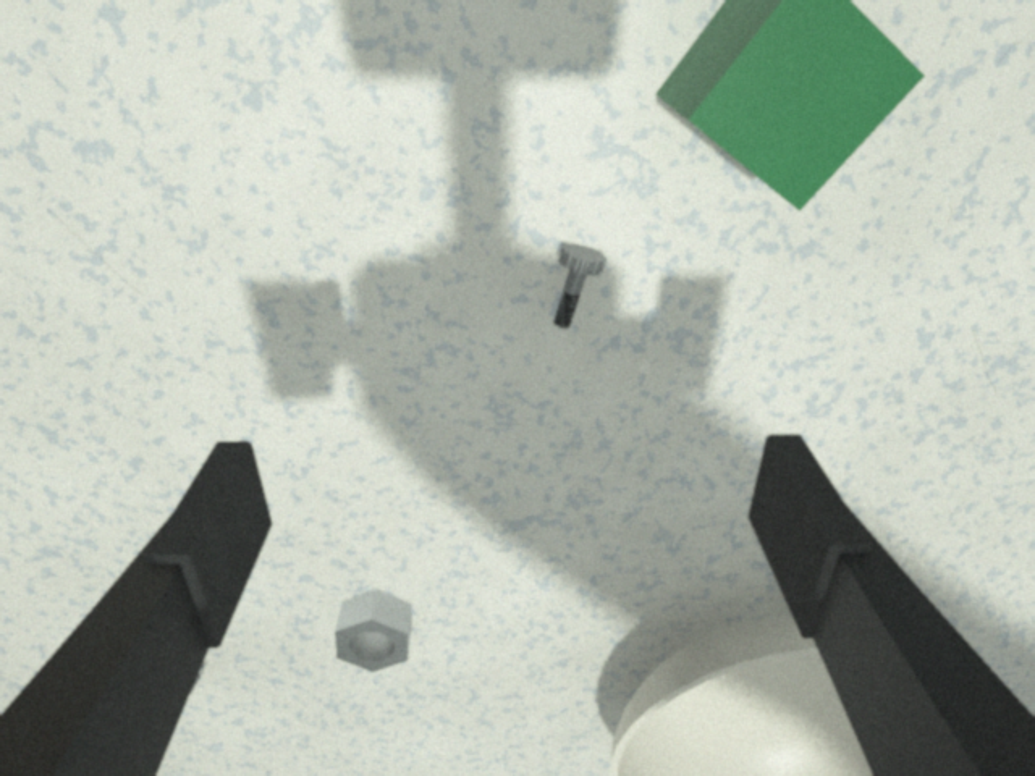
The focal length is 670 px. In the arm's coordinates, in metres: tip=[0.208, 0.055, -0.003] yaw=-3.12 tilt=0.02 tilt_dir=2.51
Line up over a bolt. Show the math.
Bolt: pixel (579, 269)
Where the gripper would land: (504, 286)
Offset right in the image: about 0.019 m
Offset up in the image: about 0.010 m
Image right, in the arm's axes = (cos(yaw), sin(yaw)) = (cos(-3.12), sin(-3.12)) = (-1.000, -0.022)
Image up, in the arm's axes = (-sin(yaw), cos(yaw)) = (0.022, -1.000)
Move = offset right * image right + offset up * image up = 0.019 * (-1.000, -0.022) + 0.010 * (0.022, -1.000) = (-0.019, -0.010) m
New position = tip + move = (0.208, 0.055) + (-0.019, -0.010) = (0.189, 0.045) m
Length of the move = sqrt((-0.019)^2 + (-0.010)^2) = 0.021 m
Lined up before the move (within 0.02 m)? 0.021 >= 0.02, so no
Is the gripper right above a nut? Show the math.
Nut: pixel (374, 618)
Where the gripper would land: (504, 286)
Offset right in the image: about -0.047 m
Offset up in the image: about -0.119 m
Image right, in the arm's axes = (cos(yaw), sin(yaw)) = (cos(-3.12), sin(-3.12)) = (-1.000, -0.022)
Image up, in the arm's axes = (-sin(yaw), cos(yaw)) = (0.022, -1.000)
Move = offset right * image right + offset up * image up = -0.047 * (-1.000, -0.022) + (-0.119) * (0.022, -1.000) = (0.044, 0.120) m
New position = tip + move = (0.208, 0.055) + (0.044, 0.120) = (0.252, 0.175) m
Length of the move = sqrt(0.044^2 + 0.120^2) = 0.128 m
Lined up (within 0.02 m)? 0.128 >= 0.02, so no
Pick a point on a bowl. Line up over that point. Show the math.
Bowl: pixel (739, 710)
Where the gripper would land: (504, 286)
Offset right in the image: about 0.099 m
Offset up in the image: about -0.194 m
Image right, in the arm's axes = (cos(yaw), sin(yaw)) = (cos(-3.12), sin(-3.12)) = (-1.000, -0.022)
Image up, in the arm's axes = (-sin(yaw), cos(yaw)) = (0.022, -1.000)
Move = offset right * image right + offset up * image up = 0.099 * (-1.000, -0.022) + (-0.194) * (0.022, -1.000) = (-0.103, 0.192) m
New position = tip + move = (0.208, 0.055) + (-0.103, 0.192) = (0.105, 0.247) m
Length of the move = sqrt((-0.103)^2 + 0.192^2) = 0.218 m
Lined up before the move (within 0.02 m)? 0.218 >= 0.02, so no
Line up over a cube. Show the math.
Cube: pixel (789, 88)
Where the gripper would land: (504, 286)
Offset right in the image: about 0.055 m
Offset up in the image: about 0.054 m
Image right, in the arm's axes = (cos(yaw), sin(yaw)) = (cos(-3.12), sin(-3.12)) = (-1.000, -0.022)
Image up, in the arm's axes = (-sin(yaw), cos(yaw)) = (0.022, -1.000)
Move = offset right * image right + offset up * image up = 0.055 * (-1.000, -0.022) + 0.054 * (0.022, -1.000) = (-0.054, -0.055) m
New position = tip + move = (0.208, 0.055) + (-0.054, -0.055) = (0.154, 0.000) m
Length of the move = sqrt((-0.054)^2 + (-0.055)^2) = 0.077 m
Lined up before the move (within 0.02 m)? 0.077 >= 0.02, so no
